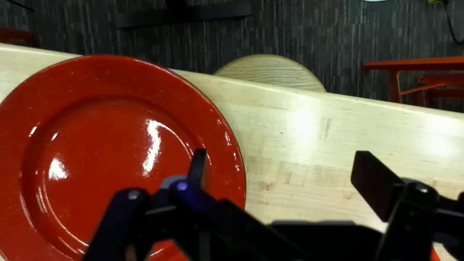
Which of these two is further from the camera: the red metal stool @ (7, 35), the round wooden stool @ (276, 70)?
The red metal stool

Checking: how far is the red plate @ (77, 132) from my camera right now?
0.271 m

